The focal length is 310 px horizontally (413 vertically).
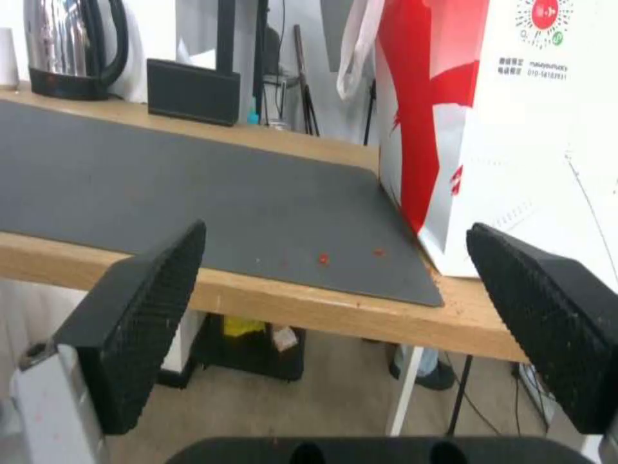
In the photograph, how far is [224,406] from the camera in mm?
1218

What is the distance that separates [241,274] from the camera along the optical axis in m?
0.265

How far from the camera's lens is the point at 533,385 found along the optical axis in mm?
1502

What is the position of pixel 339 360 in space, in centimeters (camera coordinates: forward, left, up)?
(154.9, -16.1, -48.6)

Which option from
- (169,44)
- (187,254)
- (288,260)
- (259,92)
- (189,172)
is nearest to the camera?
(187,254)

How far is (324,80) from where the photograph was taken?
9.236 feet

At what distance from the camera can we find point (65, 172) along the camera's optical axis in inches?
14.78

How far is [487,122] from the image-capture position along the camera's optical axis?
0.281 m

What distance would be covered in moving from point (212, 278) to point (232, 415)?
43.03 inches

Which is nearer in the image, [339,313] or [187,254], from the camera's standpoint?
[187,254]

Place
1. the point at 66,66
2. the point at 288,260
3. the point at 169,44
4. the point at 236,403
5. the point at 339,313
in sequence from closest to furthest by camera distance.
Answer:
1. the point at 339,313
2. the point at 288,260
3. the point at 66,66
4. the point at 169,44
5. the point at 236,403

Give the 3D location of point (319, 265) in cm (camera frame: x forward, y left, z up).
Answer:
(29.3, -1.2, -2.5)

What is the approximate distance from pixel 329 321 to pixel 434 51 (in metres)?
0.222

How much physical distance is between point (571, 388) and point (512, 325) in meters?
0.023

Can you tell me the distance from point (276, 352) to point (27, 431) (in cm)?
142.0

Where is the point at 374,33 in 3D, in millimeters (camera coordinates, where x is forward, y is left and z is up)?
(345, -75, 164)

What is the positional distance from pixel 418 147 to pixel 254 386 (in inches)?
46.59

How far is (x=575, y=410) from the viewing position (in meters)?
0.075

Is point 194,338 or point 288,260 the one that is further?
point 194,338

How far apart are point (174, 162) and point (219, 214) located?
180 mm

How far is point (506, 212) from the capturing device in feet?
0.975

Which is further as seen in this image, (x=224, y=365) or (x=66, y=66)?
(x=224, y=365)

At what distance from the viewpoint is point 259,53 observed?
1.404m
